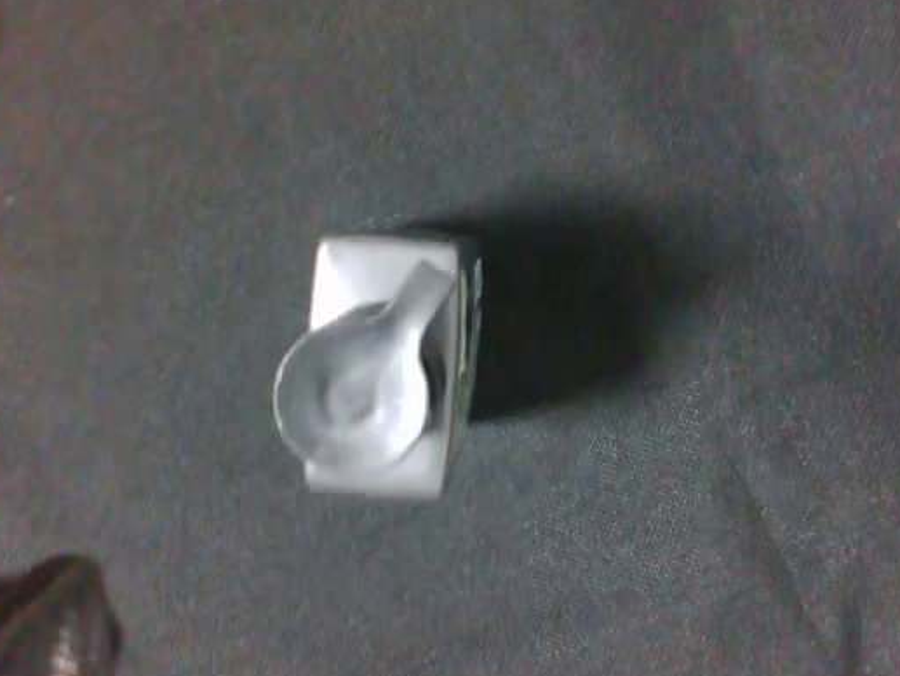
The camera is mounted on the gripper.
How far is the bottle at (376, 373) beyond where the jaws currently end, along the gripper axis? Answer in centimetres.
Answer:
9.5 centimetres
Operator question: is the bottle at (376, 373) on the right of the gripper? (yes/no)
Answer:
no
